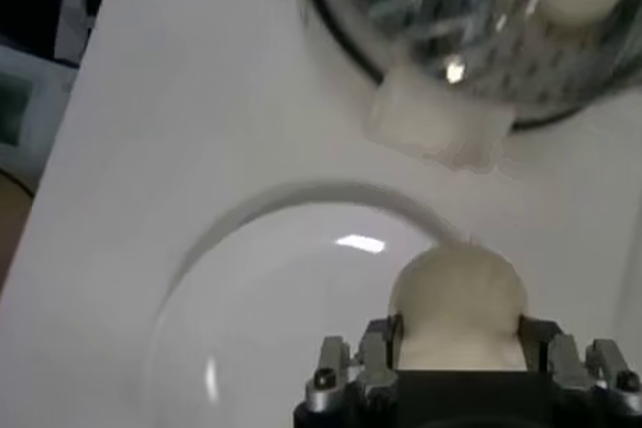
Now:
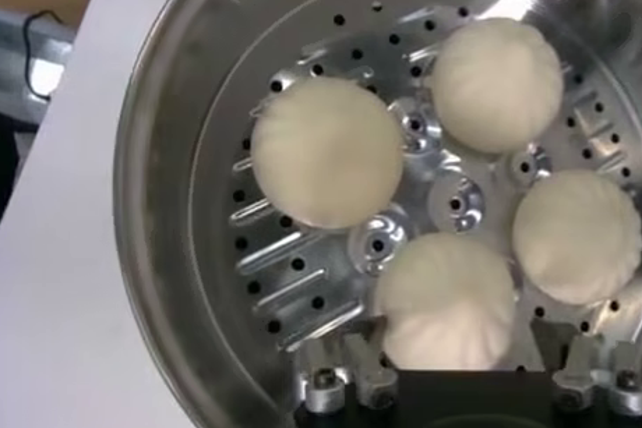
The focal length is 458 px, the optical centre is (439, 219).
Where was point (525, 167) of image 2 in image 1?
out of view
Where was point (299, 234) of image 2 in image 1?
out of view
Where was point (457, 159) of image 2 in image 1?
out of view
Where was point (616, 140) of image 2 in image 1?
out of view
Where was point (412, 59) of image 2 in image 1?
out of view
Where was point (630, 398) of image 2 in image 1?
on the gripper
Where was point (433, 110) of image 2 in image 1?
out of view
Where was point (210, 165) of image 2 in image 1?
out of view
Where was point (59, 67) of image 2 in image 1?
out of view
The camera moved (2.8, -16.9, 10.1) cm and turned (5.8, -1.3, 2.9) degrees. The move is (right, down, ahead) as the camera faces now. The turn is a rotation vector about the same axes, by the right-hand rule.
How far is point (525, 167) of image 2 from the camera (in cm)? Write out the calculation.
Match in image 1: out of view, so can't triangulate
Estimated depth ≈ 28.3 cm
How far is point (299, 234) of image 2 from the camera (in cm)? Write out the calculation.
Match in image 1: out of view, so can't triangulate
Estimated depth ≈ 24.6 cm
